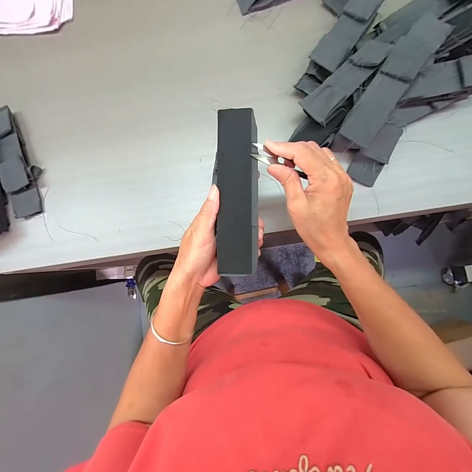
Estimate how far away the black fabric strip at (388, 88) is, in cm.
32.7
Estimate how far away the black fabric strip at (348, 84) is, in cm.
34.3
